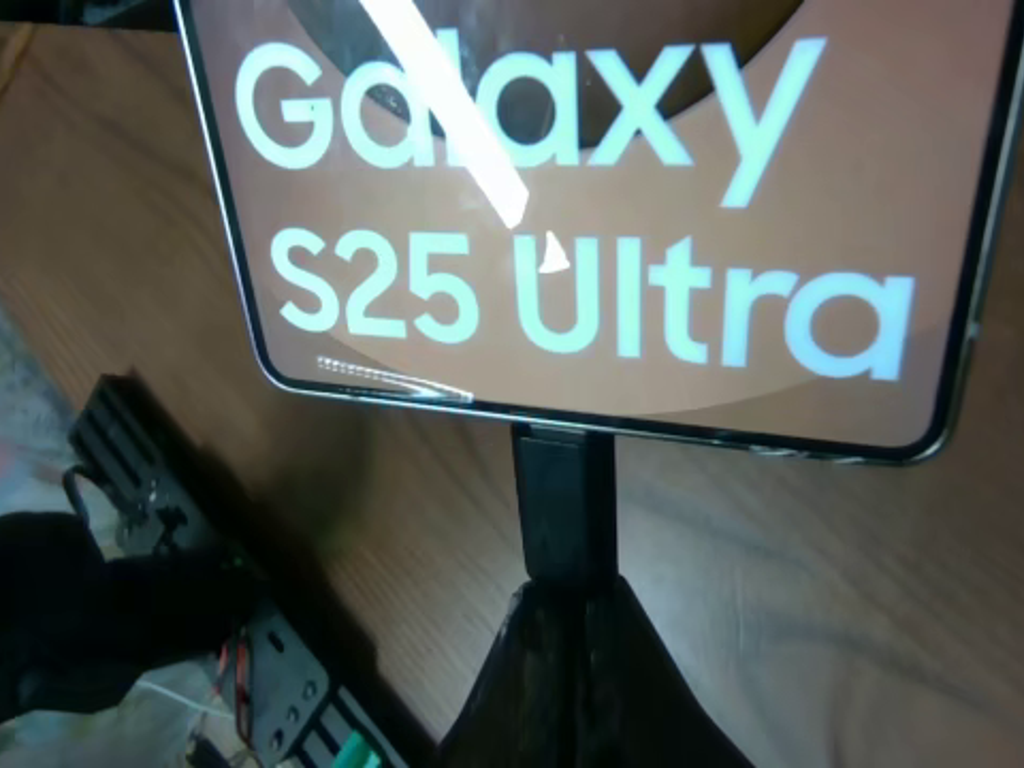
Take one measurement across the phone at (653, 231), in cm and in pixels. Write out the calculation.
True size ~ 7.0 cm
Opposite edges: (227, 231), (993, 231)
Size in pixels = 993 - 227 = 766 px
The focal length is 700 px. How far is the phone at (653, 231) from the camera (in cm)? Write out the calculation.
Depth = focal length * true size / size in pixels = 700 * 7.0 / 766 = 6.4 cm
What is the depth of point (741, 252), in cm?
5.7
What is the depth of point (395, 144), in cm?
6.3
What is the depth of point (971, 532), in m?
0.27
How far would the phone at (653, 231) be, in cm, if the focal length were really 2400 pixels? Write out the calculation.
Depth = focal length * true size / size in pixels = 2400 * 7.0 / 766 = 21.9 cm
